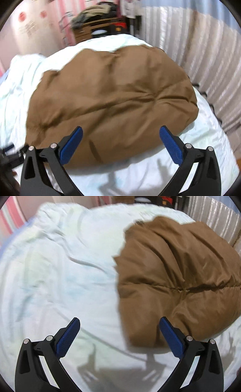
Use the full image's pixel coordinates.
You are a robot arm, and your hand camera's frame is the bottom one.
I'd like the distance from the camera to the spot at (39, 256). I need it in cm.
31.5cm, roughly.

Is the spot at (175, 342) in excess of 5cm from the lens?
Yes.

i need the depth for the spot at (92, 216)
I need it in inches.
It's roughly 19.5in from the lens.

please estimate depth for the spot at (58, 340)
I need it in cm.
Depth: 6.4cm.

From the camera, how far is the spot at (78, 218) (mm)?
Roughly 456mm from the viewpoint.

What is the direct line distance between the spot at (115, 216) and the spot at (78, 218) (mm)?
Estimated: 252mm.

